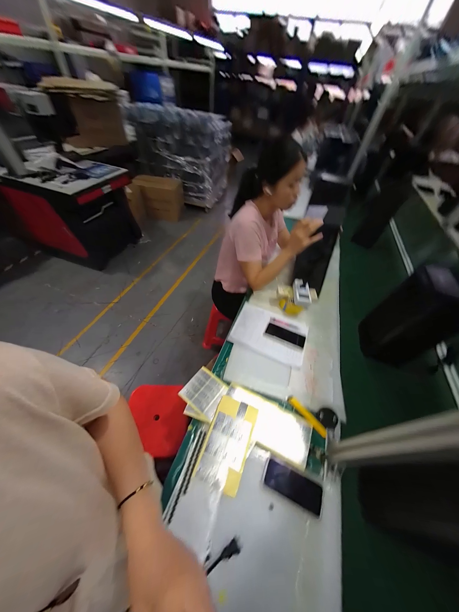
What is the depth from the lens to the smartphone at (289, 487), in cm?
50.8
